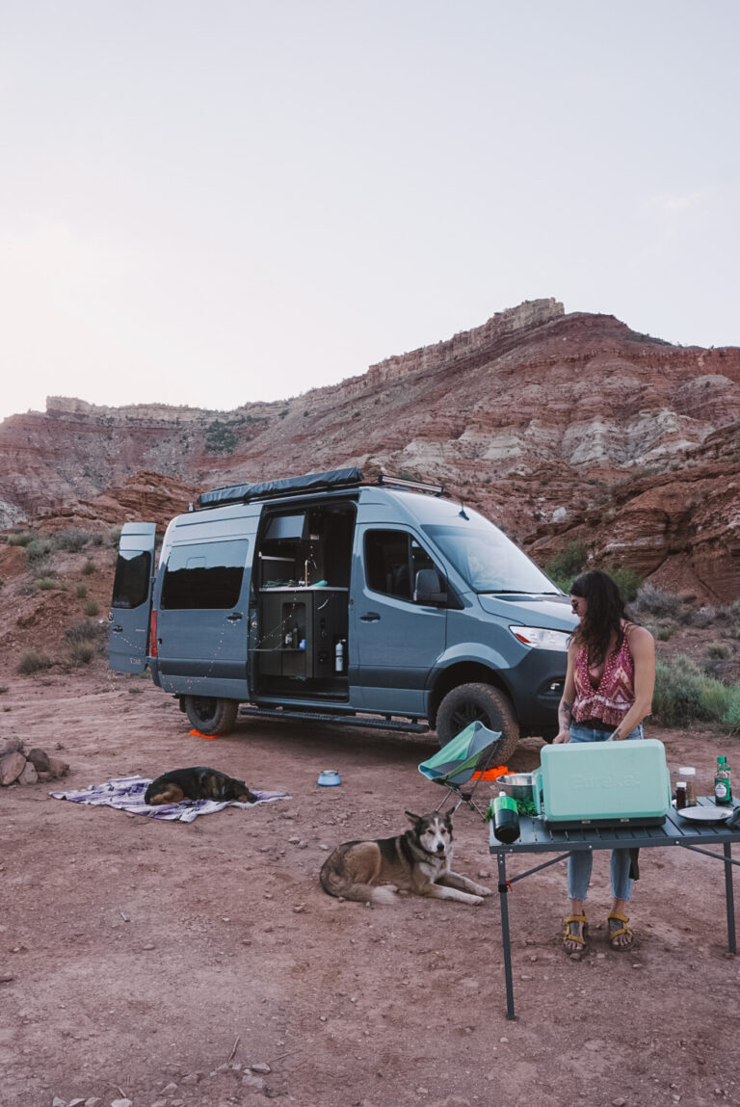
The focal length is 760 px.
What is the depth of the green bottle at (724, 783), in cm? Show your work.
Edges: (720, 756), (724, 805)
Physical size ≈ 22.7 cm
Apparent size = √((724 − 720)² + (805 − 756)²) = 49 px
Distance from the camera = focal length × physical size / apparent size = 760 × 22.7 / 49 = 352.1 cm
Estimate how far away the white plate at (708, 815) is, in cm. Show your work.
Edges: (677, 815), (733, 812)
Physical size ≈ 24.1 cm
Apparent size = √((733 − 677)² + (815 − 812)²) = 56 px
Distance from the camera = focal length × physical size / apparent size = 760 × 24.1 / 56 = 327.1 cm
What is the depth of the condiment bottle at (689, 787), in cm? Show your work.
Edges: (686, 766), (686, 807)
Physical size ≈ 19.0 cm
Apparent size = 807 − 766 = 41 px
Distance from the camera = focal length × physical size / apparent size = 760 × 19.0 / 41 = 352.2 cm
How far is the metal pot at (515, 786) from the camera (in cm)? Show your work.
Edges: (496, 784), (534, 784)
Physical size ≈ 17.7 cm
Apparent size = 534 − 496 = 38 px
Distance from the camera = focal length × physical size / apparent size = 760 × 17.7 / 38 = 354.0 cm
